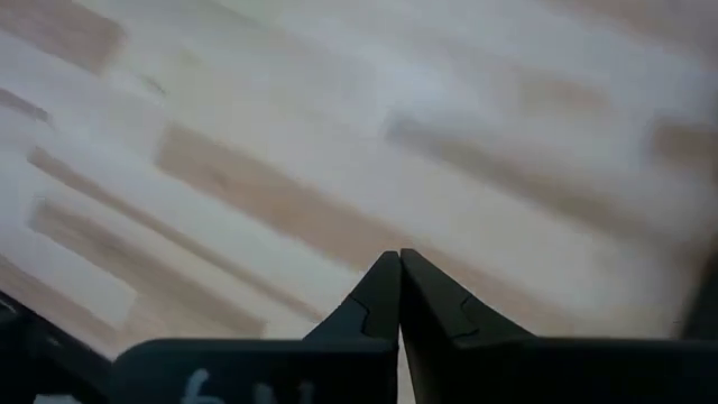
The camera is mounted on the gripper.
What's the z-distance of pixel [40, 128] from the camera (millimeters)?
about 290 millimeters
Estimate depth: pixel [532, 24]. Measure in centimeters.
about 24.1 centimeters
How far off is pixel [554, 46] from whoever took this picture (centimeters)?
about 23.7 centimeters
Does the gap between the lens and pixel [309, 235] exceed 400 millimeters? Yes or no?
no
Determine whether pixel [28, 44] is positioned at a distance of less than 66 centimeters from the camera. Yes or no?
yes
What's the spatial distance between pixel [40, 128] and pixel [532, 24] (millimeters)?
about 381 millimeters
